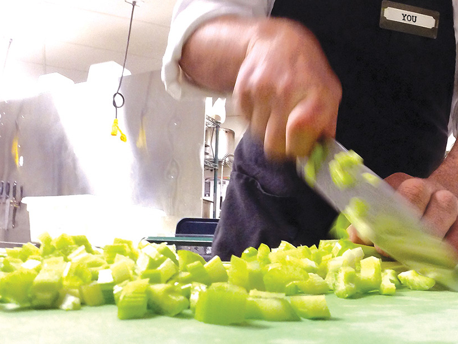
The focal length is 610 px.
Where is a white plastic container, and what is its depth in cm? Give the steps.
Pixel: (91, 217)
Edge pixels: (28, 213), (162, 224)
Size in the image = √((162 − 28)² + (224 − 213)²) = 134 px
Physical size ≈ 38.9 cm
Depth = focal length × physical size ÷ size in the image = 610 × 38.9 ÷ 134 = 177.1 cm
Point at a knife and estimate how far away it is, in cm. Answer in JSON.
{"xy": [382, 216], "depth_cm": 54.0}
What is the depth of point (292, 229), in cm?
84.0
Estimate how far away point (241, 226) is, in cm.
85.0
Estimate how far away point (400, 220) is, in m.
0.536
